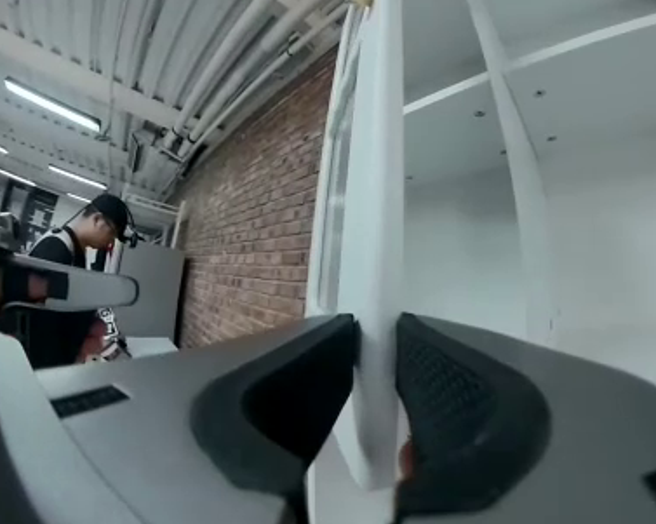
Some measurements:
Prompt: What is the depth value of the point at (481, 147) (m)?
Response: 0.340 meters.

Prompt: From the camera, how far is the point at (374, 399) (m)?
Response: 0.121 meters.

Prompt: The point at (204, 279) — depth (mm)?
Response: 1746 millimeters.

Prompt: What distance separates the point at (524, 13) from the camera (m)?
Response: 0.265 meters.

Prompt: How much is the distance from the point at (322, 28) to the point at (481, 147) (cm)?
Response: 110.5 centimeters.

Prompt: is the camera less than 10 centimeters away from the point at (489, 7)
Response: No.

